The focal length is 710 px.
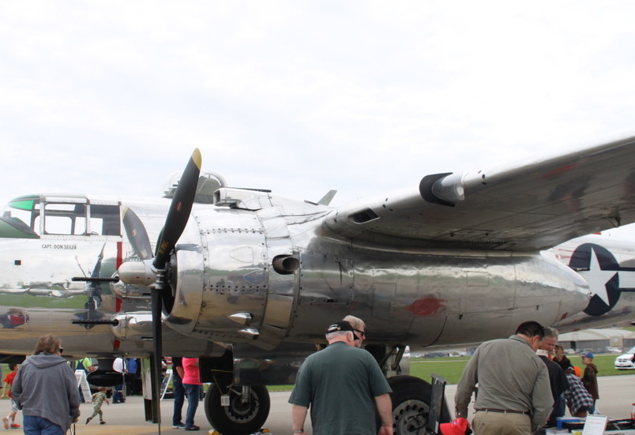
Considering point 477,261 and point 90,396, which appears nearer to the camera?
point 477,261

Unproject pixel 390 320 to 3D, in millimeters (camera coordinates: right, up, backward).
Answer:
(880, -1243, -8587)

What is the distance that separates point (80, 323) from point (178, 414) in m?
4.51

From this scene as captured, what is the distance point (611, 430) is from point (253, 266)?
13.0 feet

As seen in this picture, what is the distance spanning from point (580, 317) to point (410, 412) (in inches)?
168

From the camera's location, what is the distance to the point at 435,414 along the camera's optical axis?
683 cm

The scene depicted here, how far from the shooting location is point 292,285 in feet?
26.4

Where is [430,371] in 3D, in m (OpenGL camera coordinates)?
(7.45, -10.23, -47.15)

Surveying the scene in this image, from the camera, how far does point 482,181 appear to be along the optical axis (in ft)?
22.7

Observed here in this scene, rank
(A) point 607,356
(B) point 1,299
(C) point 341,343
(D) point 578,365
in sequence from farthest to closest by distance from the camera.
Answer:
1. (A) point 607,356
2. (D) point 578,365
3. (B) point 1,299
4. (C) point 341,343

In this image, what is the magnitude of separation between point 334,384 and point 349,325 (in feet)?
1.70

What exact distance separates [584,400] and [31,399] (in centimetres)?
591

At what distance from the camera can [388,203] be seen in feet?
25.1

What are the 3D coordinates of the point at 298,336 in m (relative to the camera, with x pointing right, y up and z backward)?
(-0.23, -1.41, -8.34)

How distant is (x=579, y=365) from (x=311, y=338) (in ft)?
145

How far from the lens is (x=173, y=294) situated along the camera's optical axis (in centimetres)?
842

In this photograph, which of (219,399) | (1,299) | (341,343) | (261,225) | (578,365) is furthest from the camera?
(578,365)

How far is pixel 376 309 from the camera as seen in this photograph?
334 inches

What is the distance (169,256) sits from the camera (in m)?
8.33

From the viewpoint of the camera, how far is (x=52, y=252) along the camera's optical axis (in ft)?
33.9

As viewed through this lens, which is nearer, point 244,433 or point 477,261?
point 477,261

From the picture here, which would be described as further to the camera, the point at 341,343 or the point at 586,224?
the point at 586,224

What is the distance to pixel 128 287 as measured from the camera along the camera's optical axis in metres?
10.3
